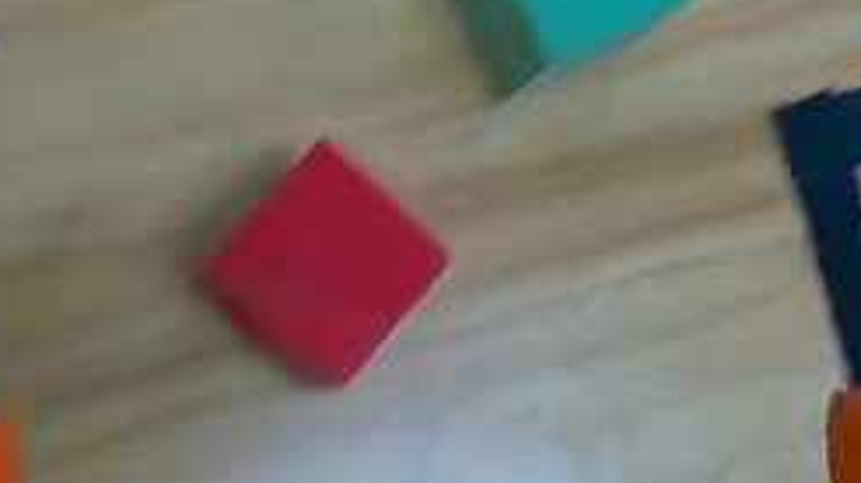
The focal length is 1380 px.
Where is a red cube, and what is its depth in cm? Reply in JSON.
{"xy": [323, 264], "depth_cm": 30.0}
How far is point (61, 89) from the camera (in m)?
0.332
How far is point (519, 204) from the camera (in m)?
0.351
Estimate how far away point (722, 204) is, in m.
0.360
